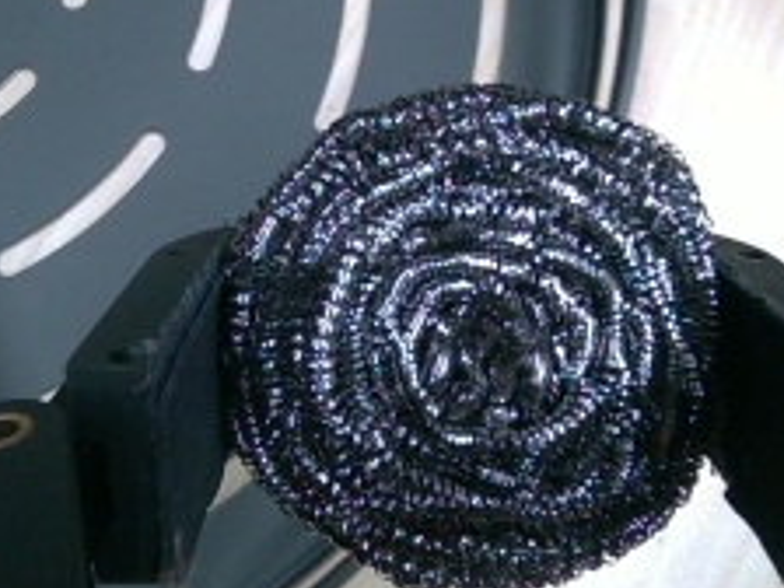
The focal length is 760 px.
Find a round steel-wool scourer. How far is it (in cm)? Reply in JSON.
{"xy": [474, 313], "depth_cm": 8.1}
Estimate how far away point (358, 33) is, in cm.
22.2
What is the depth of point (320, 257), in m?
0.08
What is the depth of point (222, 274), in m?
0.09
